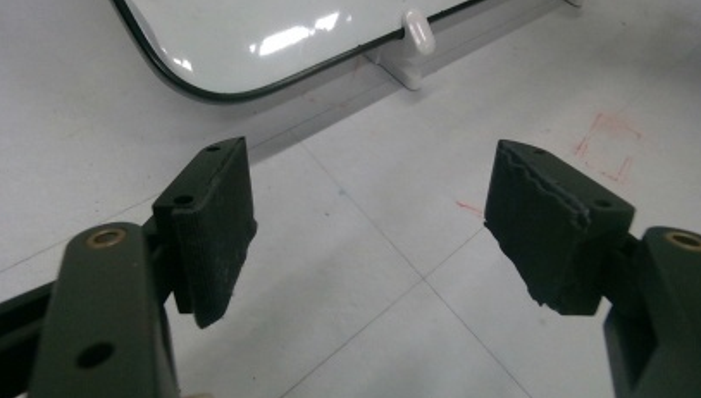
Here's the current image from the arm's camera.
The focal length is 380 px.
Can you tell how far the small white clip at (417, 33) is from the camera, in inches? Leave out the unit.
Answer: 7.0
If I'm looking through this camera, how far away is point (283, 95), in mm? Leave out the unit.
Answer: 191
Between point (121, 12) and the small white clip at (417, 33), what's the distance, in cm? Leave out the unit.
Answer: 12.3
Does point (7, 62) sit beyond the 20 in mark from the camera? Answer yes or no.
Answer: No.
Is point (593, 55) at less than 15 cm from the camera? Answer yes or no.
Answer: No.
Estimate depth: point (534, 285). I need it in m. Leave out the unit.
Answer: 0.089
